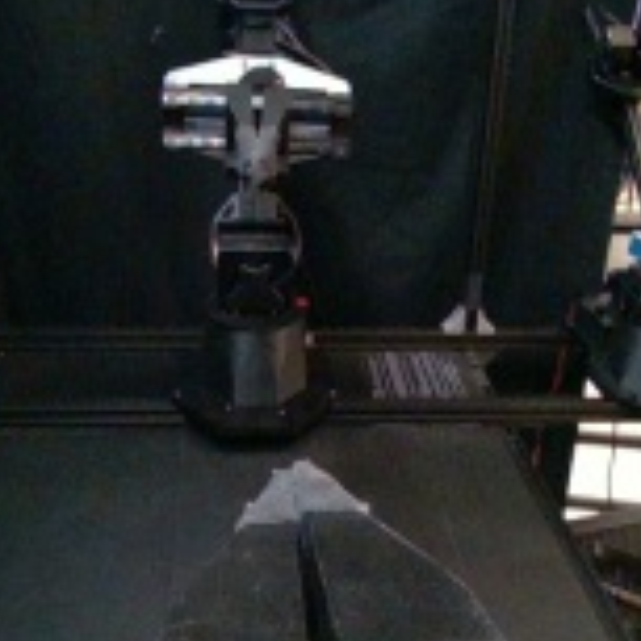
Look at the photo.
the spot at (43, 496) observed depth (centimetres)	64.2
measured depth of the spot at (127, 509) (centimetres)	63.6
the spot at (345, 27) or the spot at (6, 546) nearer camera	spot at (6, 546)
